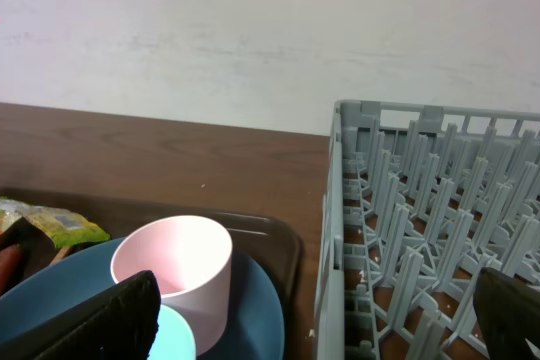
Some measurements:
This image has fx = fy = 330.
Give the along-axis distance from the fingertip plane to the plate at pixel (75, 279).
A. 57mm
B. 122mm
B
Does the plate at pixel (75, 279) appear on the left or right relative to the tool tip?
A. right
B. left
B
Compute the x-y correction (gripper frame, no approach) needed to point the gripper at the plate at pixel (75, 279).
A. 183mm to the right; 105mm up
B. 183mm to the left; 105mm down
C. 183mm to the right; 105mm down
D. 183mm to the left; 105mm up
B
